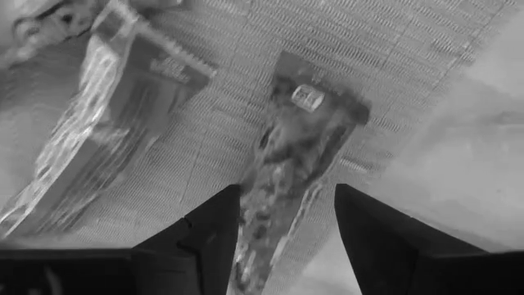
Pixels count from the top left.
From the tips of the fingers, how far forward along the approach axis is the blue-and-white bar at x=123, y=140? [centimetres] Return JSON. {"value_cm": 0.8}
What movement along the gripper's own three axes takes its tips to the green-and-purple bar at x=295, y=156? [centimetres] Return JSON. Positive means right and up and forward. {"right_cm": 0.3, "up_cm": 1.5, "forward_cm": 0.3}
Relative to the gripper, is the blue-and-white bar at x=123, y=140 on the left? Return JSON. {"value": true}
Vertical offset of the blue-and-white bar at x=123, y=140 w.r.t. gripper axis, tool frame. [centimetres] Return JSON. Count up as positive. {"up_cm": 2.0}
